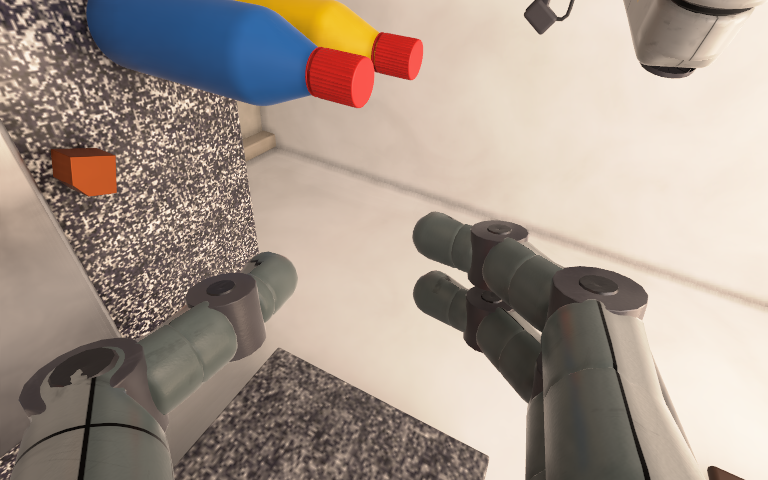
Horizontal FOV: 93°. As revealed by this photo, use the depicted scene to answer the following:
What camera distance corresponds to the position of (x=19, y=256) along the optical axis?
11.60 inches

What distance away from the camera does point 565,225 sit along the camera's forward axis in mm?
1409

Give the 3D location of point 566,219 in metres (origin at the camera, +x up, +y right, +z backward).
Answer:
(0.079, 0.700, -1.395)

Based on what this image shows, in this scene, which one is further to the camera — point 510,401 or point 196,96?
point 510,401

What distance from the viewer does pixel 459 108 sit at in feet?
4.431

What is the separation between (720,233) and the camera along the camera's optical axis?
1196 mm

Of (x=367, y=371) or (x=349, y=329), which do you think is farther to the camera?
(x=349, y=329)

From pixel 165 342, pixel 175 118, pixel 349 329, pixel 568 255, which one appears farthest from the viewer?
pixel 568 255

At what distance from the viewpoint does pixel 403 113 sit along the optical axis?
145.7 centimetres

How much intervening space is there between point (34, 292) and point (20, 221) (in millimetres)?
67

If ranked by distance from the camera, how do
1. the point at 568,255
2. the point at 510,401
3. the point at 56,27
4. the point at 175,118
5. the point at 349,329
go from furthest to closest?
1. the point at 568,255
2. the point at 349,329
3. the point at 510,401
4. the point at 175,118
5. the point at 56,27

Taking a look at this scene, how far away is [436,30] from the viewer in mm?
1246

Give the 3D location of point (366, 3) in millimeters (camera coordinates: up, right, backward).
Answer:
(844, -62, -1299)

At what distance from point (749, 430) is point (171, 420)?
1351 millimetres

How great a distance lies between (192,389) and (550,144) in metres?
1.400

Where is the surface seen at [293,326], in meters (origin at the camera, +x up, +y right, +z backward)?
(-0.237, -0.248, -0.997)

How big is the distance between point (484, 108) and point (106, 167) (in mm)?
1231

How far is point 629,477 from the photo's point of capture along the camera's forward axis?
0.040 metres

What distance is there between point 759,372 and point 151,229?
1.512m

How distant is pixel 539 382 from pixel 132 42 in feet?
1.172

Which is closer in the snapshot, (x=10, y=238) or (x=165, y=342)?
(x=165, y=342)

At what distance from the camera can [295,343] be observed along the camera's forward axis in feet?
3.133

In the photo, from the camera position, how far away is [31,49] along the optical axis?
10.72 inches
